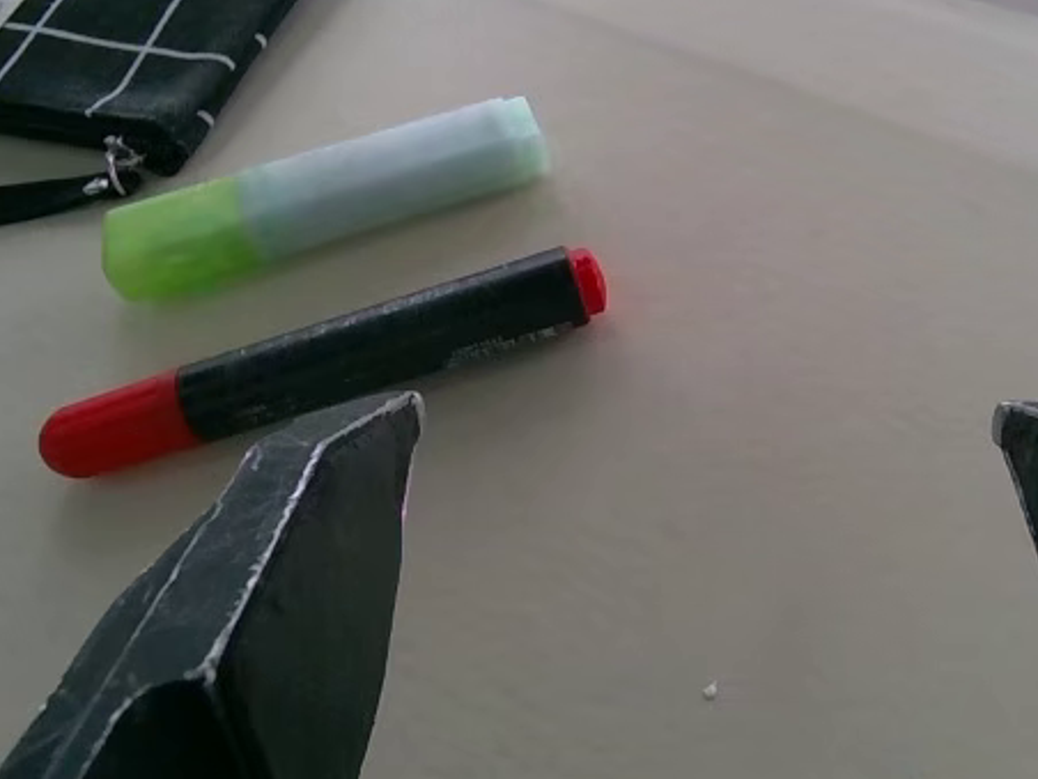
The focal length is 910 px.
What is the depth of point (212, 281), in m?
0.21
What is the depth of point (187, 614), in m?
0.06
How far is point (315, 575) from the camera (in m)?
0.07
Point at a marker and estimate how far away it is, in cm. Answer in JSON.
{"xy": [334, 359], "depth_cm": 18.6}
